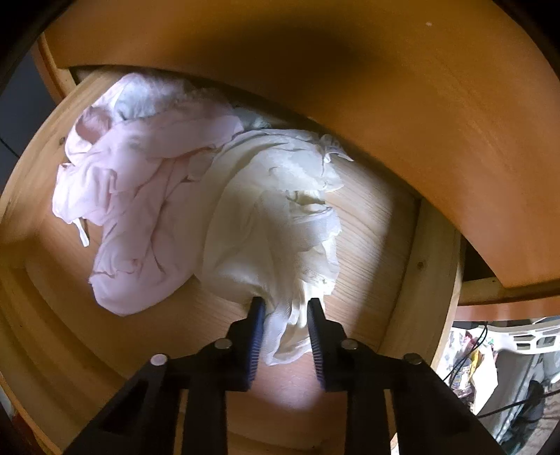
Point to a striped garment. I don't see any striped garment in this image.
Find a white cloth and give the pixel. [276, 210]
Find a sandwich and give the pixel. I don't see a sandwich.
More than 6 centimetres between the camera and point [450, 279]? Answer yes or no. Yes
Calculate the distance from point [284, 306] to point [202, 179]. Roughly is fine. 9 centimetres
